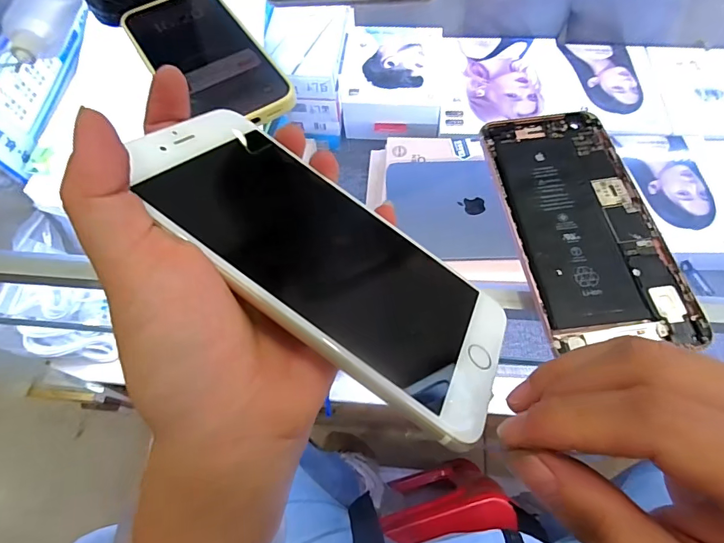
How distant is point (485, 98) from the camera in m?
0.58

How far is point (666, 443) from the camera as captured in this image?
99 millimetres

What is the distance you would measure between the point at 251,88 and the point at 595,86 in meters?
0.53

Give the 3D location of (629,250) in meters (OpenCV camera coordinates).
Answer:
(0.142, -0.011, 0.220)

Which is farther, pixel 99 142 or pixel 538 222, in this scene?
pixel 538 222

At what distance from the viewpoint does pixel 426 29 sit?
0.63 meters

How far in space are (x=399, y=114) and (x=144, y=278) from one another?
21.03 inches

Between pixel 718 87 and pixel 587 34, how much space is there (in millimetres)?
200

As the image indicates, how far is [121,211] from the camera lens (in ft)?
0.39

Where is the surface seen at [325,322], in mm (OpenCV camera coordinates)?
(-102, 146, 1198)

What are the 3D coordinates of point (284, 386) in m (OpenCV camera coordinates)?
(-0.025, 0.037, 0.138)

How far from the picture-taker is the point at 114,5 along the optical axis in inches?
12.52

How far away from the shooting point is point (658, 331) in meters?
0.20

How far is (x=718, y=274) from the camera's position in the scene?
50.1 cm

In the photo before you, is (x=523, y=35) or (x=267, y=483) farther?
(x=523, y=35)

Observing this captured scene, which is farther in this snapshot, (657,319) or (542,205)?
(542,205)

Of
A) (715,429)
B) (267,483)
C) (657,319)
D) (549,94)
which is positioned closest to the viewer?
(715,429)

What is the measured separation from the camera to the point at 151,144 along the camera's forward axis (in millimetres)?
151

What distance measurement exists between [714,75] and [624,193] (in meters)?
0.54

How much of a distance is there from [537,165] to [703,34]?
0.71 m

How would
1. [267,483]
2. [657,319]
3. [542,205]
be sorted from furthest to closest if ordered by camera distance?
[542,205], [657,319], [267,483]

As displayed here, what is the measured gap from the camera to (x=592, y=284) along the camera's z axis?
0.683 ft

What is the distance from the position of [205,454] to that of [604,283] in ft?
0.64
